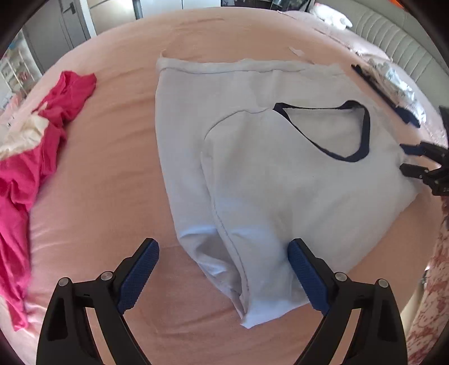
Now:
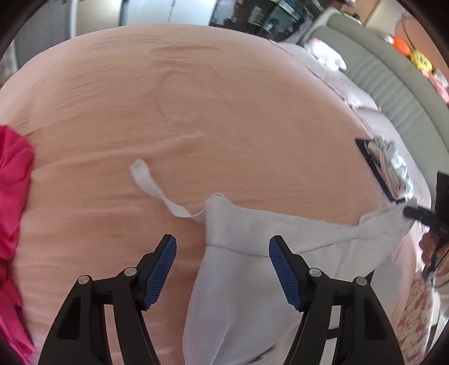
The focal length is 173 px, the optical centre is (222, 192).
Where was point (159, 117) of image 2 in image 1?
[180, 52]
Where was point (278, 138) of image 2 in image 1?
[265, 53]
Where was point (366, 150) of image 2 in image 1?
[364, 72]
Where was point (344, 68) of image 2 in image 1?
[350, 25]
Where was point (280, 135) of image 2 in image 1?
[267, 52]
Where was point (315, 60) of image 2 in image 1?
[321, 21]
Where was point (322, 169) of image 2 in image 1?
[306, 68]
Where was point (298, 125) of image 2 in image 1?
[286, 50]
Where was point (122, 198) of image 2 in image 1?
[156, 79]
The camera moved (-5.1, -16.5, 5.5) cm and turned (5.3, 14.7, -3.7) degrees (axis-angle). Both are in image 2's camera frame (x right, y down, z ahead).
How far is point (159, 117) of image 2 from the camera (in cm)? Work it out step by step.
In image 1: (180, 52)
Lens distortion: too large to triangulate
Depth by eye ≈ 19.2 cm
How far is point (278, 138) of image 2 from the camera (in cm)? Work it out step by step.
In image 1: (265, 53)
Lens distortion: too large to triangulate
Depth by eye ≈ 23.5 cm
